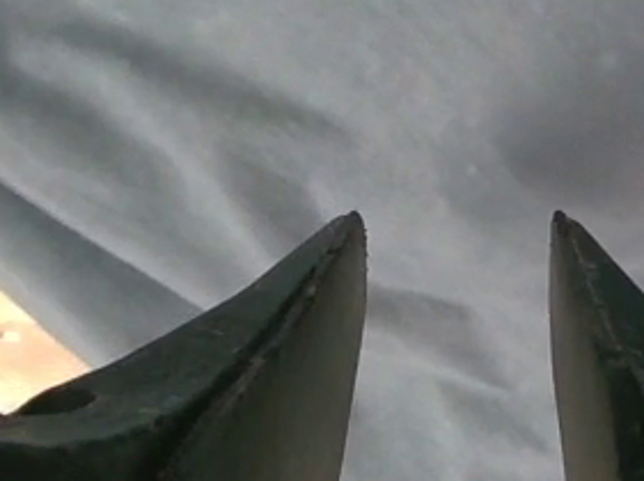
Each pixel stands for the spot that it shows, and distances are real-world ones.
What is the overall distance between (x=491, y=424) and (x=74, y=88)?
0.137 metres

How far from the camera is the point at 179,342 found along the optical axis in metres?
0.099

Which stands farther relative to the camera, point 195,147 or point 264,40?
point 195,147

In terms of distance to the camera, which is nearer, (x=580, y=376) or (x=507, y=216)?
(x=580, y=376)

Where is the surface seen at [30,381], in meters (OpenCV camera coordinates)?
(-0.103, 0.050, 0.359)

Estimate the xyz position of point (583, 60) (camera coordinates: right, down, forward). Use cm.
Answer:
(4.4, -3.1, 14.8)

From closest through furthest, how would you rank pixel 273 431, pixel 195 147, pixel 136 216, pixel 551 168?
pixel 273 431
pixel 551 168
pixel 195 147
pixel 136 216

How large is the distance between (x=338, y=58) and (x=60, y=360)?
0.198 metres

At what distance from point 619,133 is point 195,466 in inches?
4.35

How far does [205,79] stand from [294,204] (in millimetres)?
37

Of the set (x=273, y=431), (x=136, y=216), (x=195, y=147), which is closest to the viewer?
(x=273, y=431)

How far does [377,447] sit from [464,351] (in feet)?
0.211

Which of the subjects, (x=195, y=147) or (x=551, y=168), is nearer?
(x=551, y=168)

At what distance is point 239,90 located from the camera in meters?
0.192

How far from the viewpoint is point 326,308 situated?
0.395 ft

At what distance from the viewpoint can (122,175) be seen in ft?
0.745

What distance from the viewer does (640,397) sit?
0.247 feet

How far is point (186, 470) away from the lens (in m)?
0.070

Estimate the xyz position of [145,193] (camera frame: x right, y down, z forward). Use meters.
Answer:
(-0.042, -0.012, 0.229)

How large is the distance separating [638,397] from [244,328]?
1.71 inches

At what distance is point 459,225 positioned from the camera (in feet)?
0.636

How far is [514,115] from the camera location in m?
0.164

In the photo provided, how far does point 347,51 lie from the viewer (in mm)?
171
